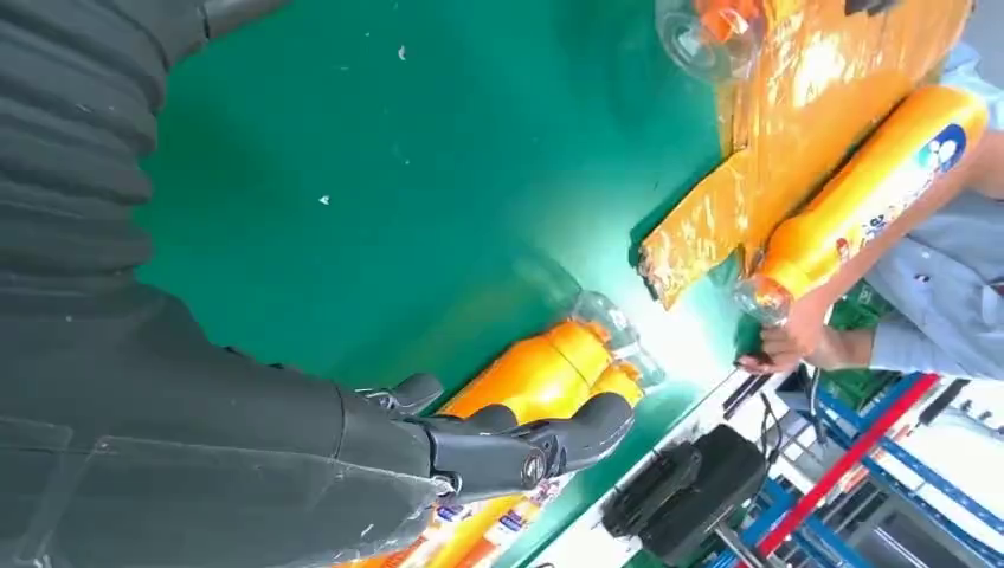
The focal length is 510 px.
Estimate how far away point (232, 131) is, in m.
0.212
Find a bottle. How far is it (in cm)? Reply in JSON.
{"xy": [932, 129], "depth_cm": 54.5}
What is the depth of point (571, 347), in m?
0.391
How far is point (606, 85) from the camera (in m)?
0.318
